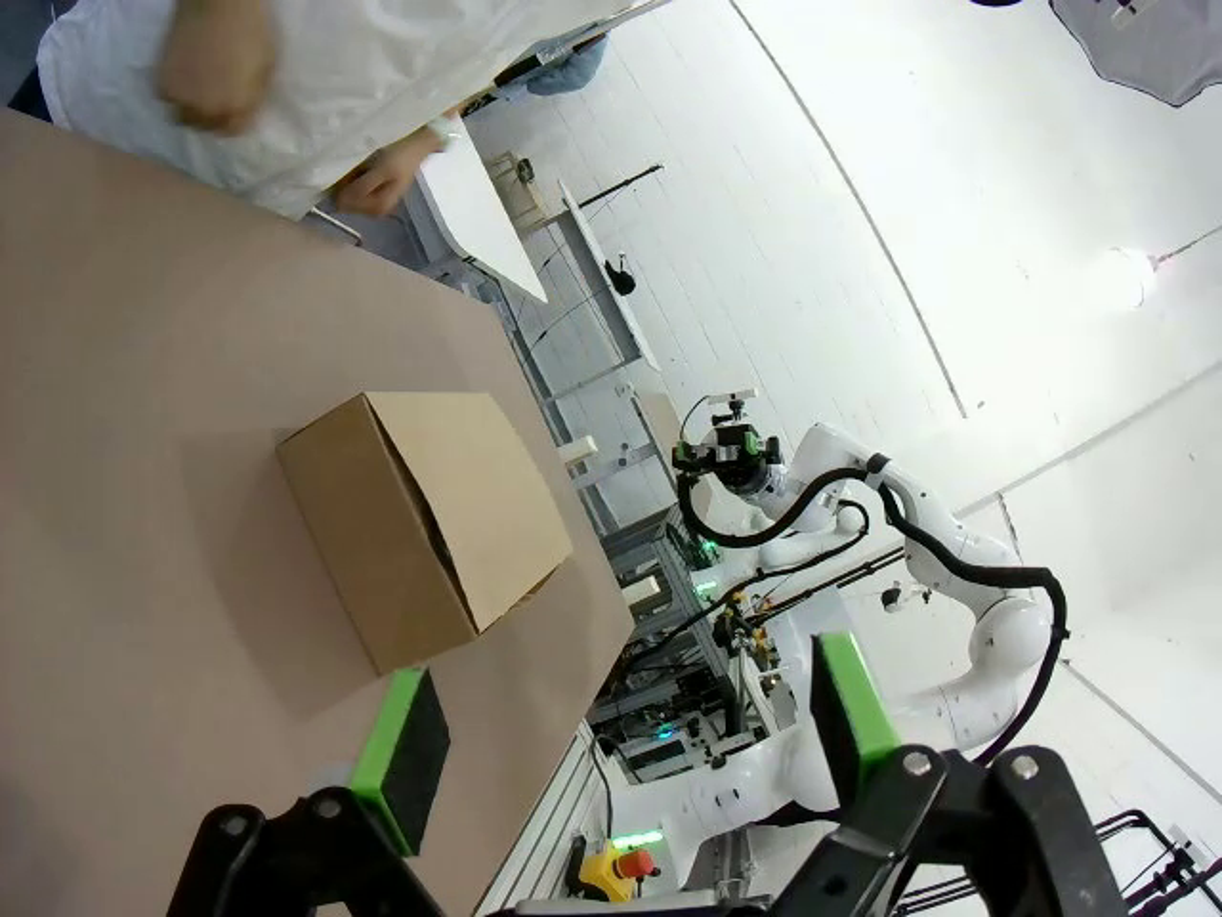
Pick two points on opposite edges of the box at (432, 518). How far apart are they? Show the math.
Actual size ≈ 17.3 cm
Edge pixels: (370, 394), (486, 626)
Size in the image = √((486 - 370)² + (626 - 394)²) = 259 px
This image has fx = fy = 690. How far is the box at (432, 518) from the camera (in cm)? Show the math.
Distance = focal length × actual size / size in the image = 690 × 17.3 / 259 = 46.1 cm
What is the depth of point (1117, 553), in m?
3.816
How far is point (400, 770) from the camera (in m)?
0.111
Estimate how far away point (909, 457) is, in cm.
406.4
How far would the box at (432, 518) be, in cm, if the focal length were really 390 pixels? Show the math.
Distance = focal length × actual size / size in the image = 390 × 17.3 / 259 = 26.1 cm
